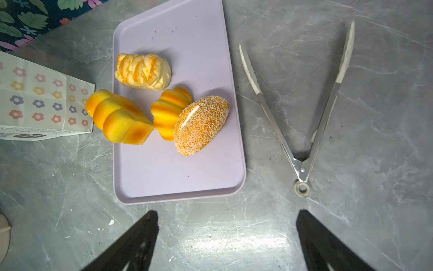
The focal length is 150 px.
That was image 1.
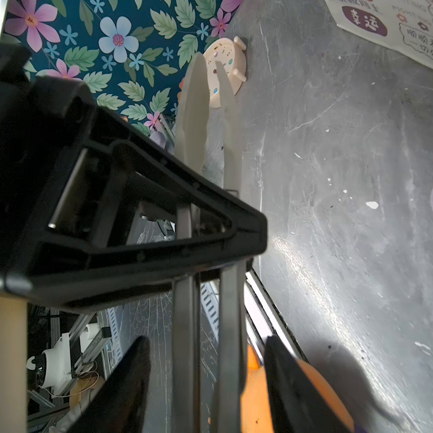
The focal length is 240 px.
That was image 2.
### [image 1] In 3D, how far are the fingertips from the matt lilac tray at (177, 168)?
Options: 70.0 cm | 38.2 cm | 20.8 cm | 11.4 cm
20.8 cm

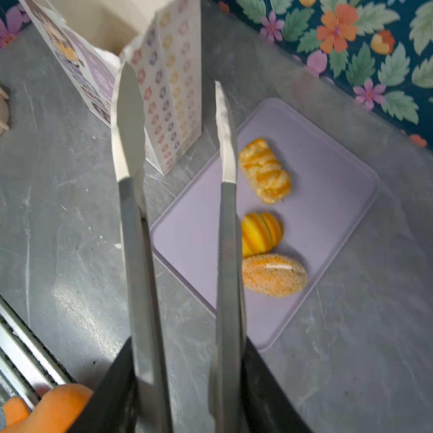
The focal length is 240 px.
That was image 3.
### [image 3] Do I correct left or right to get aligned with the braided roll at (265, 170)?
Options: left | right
right

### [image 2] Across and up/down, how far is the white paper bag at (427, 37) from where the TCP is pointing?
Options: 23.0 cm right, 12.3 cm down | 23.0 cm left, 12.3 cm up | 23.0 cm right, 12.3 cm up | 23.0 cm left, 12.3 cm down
23.0 cm right, 12.3 cm up

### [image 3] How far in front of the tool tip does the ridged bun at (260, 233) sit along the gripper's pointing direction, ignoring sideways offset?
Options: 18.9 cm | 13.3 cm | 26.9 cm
26.9 cm

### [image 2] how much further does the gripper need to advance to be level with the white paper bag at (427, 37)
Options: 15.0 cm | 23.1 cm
23.1 cm

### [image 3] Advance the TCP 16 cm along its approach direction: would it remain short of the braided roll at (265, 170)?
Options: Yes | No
Yes

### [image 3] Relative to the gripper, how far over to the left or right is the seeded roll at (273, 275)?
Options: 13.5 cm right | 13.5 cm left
13.5 cm right

